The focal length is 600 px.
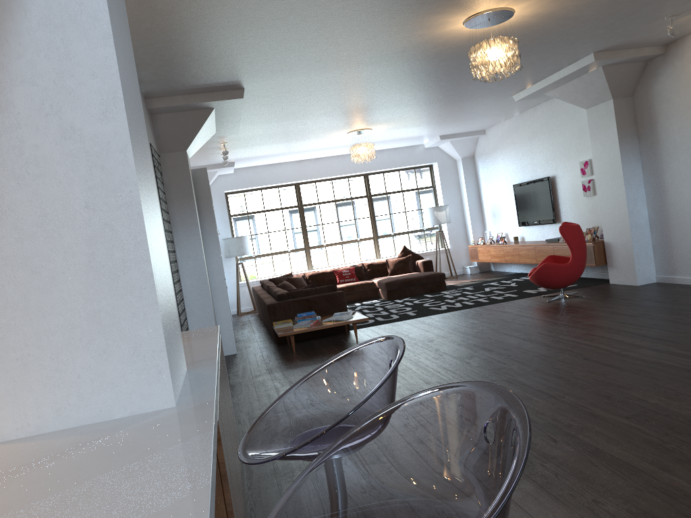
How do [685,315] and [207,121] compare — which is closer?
[685,315]

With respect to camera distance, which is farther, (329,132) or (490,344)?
(329,132)

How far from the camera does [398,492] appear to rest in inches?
45.6

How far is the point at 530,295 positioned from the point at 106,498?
8104mm

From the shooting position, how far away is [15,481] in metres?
1.42

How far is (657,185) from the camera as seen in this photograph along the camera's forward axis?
25.9ft

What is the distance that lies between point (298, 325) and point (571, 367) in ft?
11.2

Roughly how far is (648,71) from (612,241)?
2.31m

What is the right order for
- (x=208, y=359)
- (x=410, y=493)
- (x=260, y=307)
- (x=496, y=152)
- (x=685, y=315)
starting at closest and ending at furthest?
(x=410, y=493) → (x=208, y=359) → (x=685, y=315) → (x=260, y=307) → (x=496, y=152)

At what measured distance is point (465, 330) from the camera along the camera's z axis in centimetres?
690

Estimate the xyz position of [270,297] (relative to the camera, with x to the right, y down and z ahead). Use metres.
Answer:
(-1.11, 0.56, 8.87)

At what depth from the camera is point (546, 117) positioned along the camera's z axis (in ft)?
33.3

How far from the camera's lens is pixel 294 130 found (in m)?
9.17

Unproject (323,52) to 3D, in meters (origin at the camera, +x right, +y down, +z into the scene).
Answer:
(-0.20, -1.90, 5.52)

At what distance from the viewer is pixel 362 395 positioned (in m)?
1.76

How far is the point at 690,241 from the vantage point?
748cm

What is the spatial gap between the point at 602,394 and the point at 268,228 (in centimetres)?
968

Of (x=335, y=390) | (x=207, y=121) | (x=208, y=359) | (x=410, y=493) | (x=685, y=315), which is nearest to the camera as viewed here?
(x=410, y=493)

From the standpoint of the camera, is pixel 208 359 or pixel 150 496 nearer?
pixel 150 496

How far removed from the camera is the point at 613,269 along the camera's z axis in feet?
28.2

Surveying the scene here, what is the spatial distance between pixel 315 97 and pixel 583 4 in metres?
3.15

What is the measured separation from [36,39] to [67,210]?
1.70ft

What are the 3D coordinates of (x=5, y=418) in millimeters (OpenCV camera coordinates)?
(-1020, 479, 1797)
